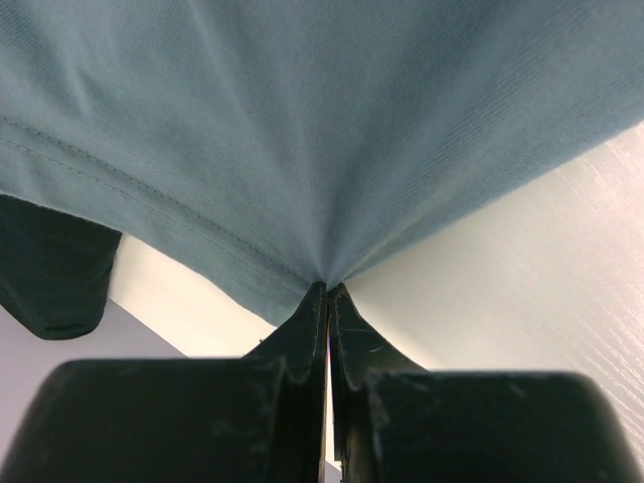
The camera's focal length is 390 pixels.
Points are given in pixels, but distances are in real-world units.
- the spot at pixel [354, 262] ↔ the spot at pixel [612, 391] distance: 9 cm
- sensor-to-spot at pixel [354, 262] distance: 13 cm
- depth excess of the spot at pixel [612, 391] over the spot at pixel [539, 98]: 4 cm
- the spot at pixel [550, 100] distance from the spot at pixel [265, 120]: 7 cm
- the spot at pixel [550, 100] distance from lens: 8 cm
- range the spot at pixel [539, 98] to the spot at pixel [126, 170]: 14 cm
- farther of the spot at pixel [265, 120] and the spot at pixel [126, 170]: the spot at pixel [126, 170]
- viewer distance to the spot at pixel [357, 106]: 10 cm
